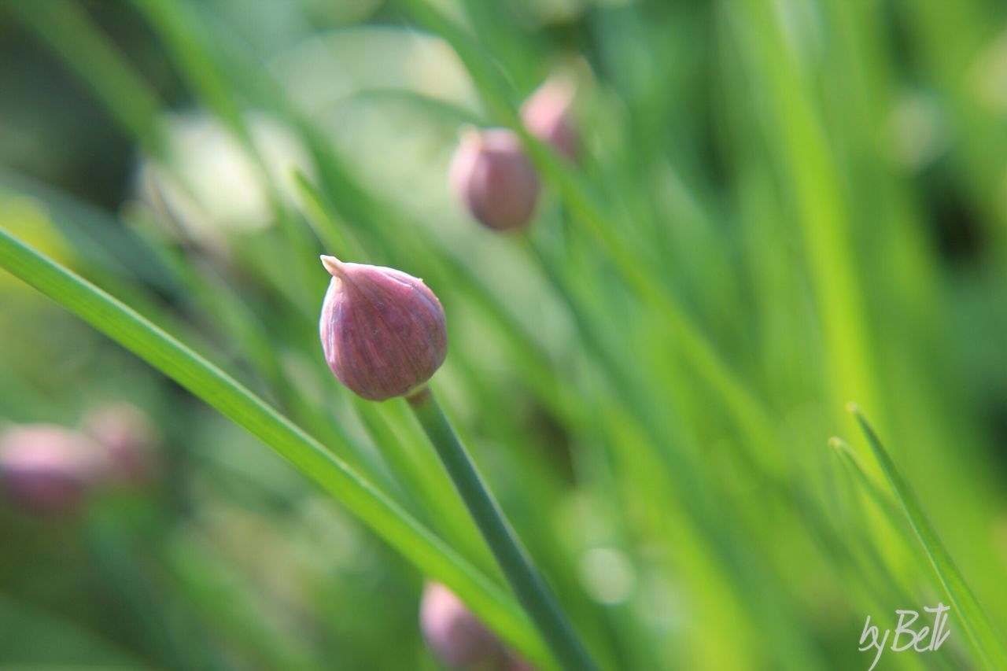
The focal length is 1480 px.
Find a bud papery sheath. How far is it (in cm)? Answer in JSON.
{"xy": [381, 329], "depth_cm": 12.9}
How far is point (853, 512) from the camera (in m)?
0.170
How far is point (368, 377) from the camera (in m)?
0.129
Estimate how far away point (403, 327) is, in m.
0.131
